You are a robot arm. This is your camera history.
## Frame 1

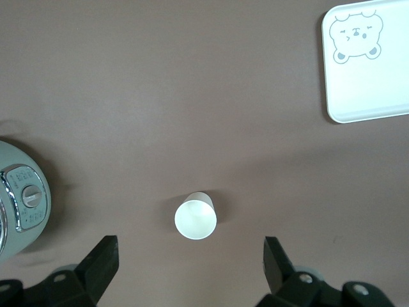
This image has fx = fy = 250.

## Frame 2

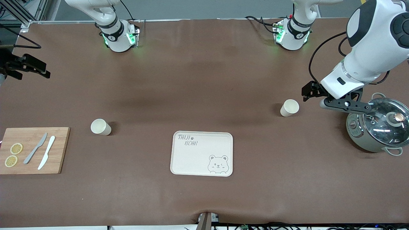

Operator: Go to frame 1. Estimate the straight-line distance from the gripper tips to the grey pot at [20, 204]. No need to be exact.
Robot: The grey pot at [20, 204] lies roughly 405mm from the fingertips.
